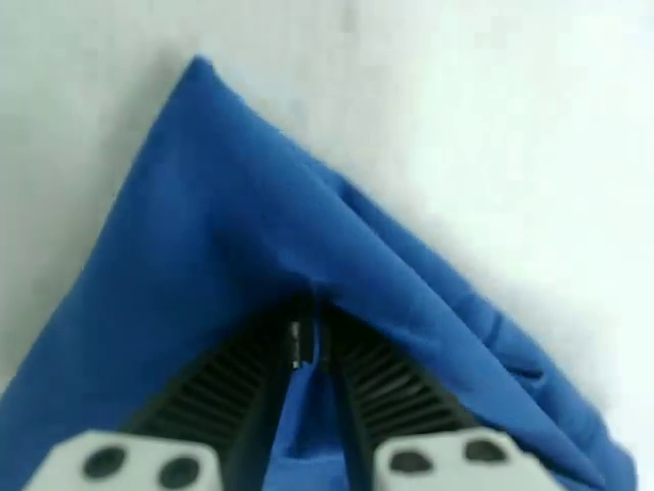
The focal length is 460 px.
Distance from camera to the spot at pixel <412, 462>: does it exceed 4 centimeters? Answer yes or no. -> yes
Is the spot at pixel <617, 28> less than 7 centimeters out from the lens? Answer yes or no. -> no
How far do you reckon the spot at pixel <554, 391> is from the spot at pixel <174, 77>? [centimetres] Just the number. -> 13
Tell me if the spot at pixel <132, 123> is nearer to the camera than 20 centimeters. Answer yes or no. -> yes
